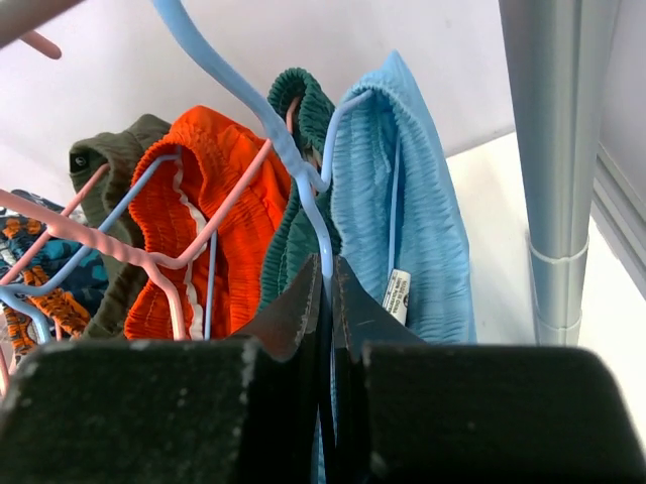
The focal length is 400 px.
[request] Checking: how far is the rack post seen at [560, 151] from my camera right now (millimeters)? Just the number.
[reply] 112
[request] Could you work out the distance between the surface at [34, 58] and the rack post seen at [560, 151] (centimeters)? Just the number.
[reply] 46.5
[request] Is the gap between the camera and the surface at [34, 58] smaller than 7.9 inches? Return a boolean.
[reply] false
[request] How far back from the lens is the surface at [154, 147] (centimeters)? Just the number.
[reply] 27.1
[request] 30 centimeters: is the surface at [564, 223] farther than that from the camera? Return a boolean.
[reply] false
